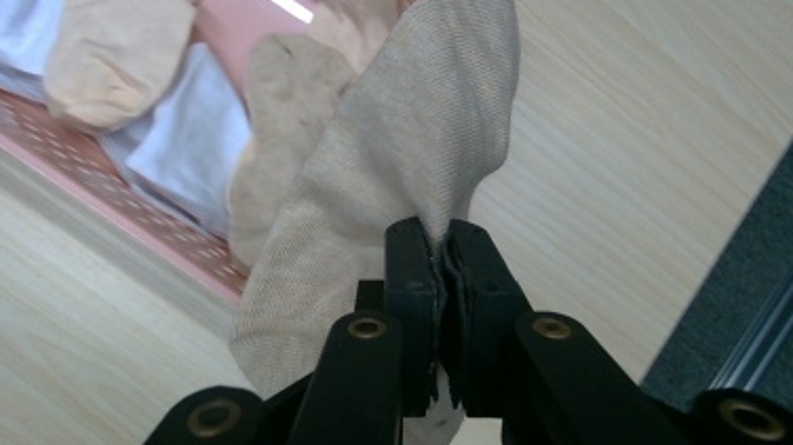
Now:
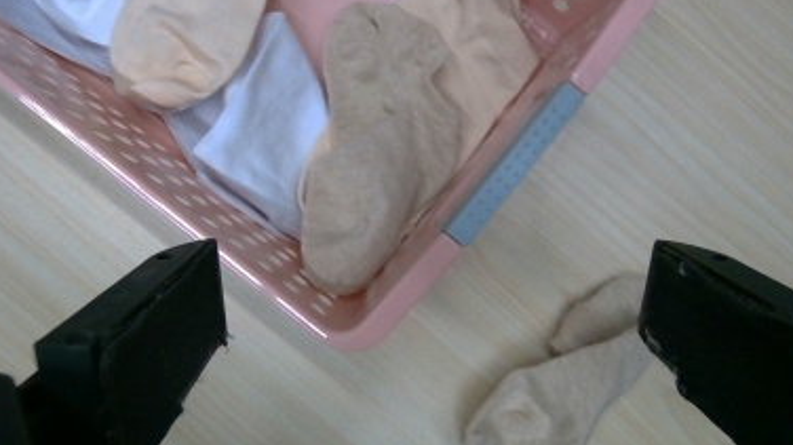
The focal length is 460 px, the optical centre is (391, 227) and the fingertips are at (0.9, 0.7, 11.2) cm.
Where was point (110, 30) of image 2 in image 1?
[43, 62]
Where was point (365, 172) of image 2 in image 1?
[284, 175]
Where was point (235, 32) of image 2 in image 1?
[161, 59]
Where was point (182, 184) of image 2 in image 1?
[117, 191]
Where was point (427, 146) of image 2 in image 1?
[337, 151]
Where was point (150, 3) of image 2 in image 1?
[82, 36]
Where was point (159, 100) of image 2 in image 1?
[91, 120]
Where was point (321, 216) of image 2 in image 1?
[246, 214]
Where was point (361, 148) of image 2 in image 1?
[280, 156]
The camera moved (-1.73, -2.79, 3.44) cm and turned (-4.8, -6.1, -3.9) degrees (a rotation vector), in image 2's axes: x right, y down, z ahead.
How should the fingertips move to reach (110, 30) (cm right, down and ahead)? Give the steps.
Match in image 1: (43, 62)
Lens distortion: small
With the camera's turn undone = (43, 62) rotated by (4.8, 6.1, 3.9) degrees = (117, 9)
Disparity in y = 9 - 30 = -21 px
Pixels from centre = 9 - 227 = -218 px
Depth = (focal length * move down - pixels from centre * move ahead) / disparity = (460 * (-2.79) - (-218) * 3.44) / (-21) = (-1283.4 - (-749.92)) / (-21) = -533.48 / (-21) = 25.4 cm
Right of the camera: about -15.7 cm
Down from the camera: about -11.0 cm
From the fingertips = (right, down, depth) - fingertips = (-15.7, -11.0, 25.4) - (0.9, 0.7, 11.2) = (-16.6, -11.7, 14.2) cm
Is that point where the fingertips would close? no
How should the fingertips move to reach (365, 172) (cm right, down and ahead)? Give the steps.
Match in image 1: (284, 175)
Lens distortion: small
With the camera's turn undone = (284, 175) rotated by (4.8, 6.1, 3.9) degrees = (339, 131)
Disparity in y = 131 - 172 = -41 px
Pixels from centre = 131 - 227 = -96 px
Depth = (focal length * move down - pixels from centre * move ahead) / disparity = (460 * (-2.79) - (-96) * 3.44) / (-41) = (-1283.4 - (-330.24)) / (-41) = -953.16 / (-41) = 23.2 cm
Right of the camera = (x - centre x) * depth / focal length = (365 - 391) * 23.2 / 460 = -1.3 cm
Down from the camera = (y - centre y) * depth / focal length = (172 - 227) * 23.2 / 460 = -2.8 cm
From the fingertips = (right, down, depth) - fingertips = (-1.3, -2.8, 23.2) - (0.9, 0.7, 11.2) = (-2.2, -3.5, 12.0) cm
Is that point where the fingertips would close? no
